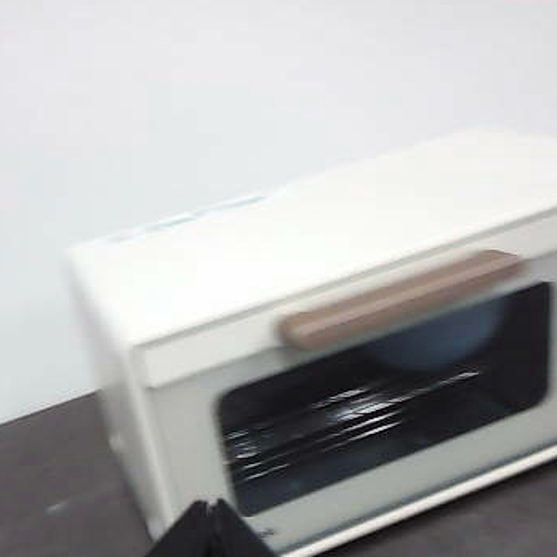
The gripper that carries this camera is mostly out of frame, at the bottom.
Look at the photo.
Prompt: How far in front of the tool tip does the blue bowl seen at 436,332 sit along the gripper's axis, ignoring sideways offset? Report lengths in centimeters. Reply in plain English.
Response: Counting only the direction the gripper points, the blue bowl seen at 436,332 is ahead of the jaw tips by 30.3 cm.

Prompt: Find: distance between gripper tips and the oven seen at 373,312. Report lengths in centimeters. Reply in plain English.
Response: From the fingertips, the distance to the oven seen at 373,312 comes to 26.8 cm.

Prompt: To grab the blue bowl seen at 436,332, do I steer left or right? Reply in plain English.
Response: The blue bowl seen at 436,332 lies to the gripper's right.

